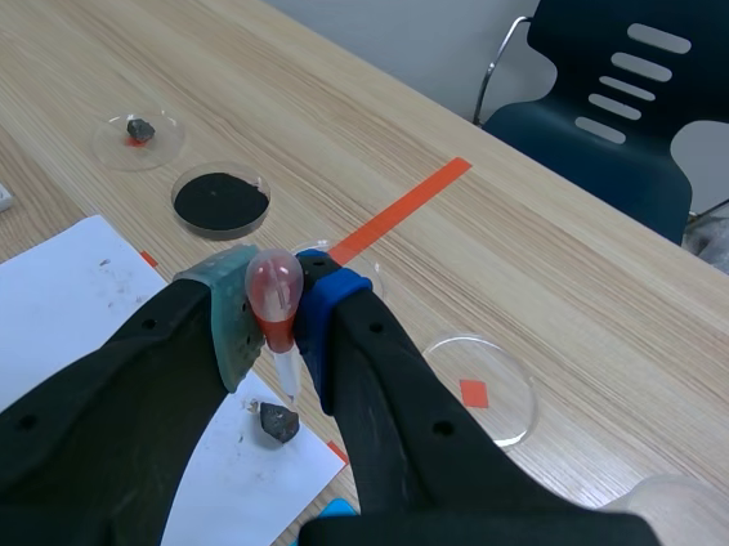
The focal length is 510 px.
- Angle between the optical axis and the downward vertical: 37 deg
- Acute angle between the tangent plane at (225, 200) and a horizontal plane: 5 deg
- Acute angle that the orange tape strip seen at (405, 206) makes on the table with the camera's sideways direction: 48 deg
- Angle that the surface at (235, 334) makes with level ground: 77 deg
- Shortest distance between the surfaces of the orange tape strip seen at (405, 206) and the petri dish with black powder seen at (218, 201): 65 millimetres
